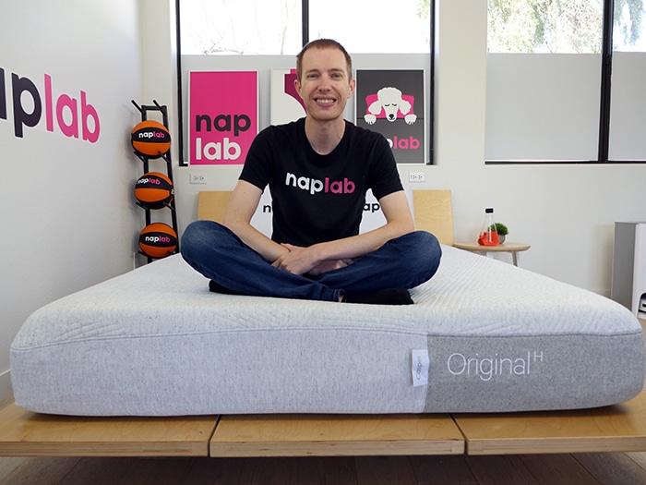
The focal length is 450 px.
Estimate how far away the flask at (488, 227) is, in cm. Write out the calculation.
Opposite edges: (488, 207), (488, 246)
Physical size ~ 24.7 cm
Size in the image = 246 - 207 = 39 px
Distance = focal length * physical size / size in the image = 450 * 24.7 / 39 = 285.0 cm
